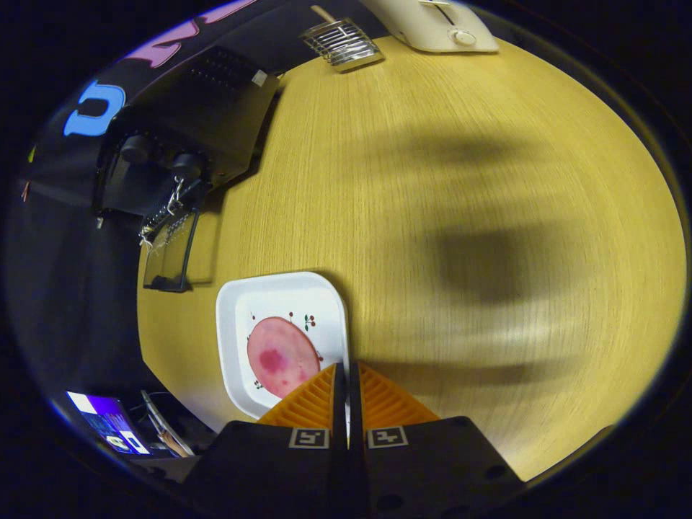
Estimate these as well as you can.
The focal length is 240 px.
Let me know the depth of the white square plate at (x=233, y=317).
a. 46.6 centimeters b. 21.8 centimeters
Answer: b
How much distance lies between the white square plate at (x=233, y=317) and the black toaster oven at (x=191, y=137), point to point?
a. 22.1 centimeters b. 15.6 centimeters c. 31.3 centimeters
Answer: a
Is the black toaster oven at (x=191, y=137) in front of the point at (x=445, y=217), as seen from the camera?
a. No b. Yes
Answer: a
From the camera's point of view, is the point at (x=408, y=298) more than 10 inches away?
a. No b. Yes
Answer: a
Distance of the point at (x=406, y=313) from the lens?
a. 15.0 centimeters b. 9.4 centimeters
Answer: a
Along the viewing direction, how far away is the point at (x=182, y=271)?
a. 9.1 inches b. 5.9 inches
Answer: a
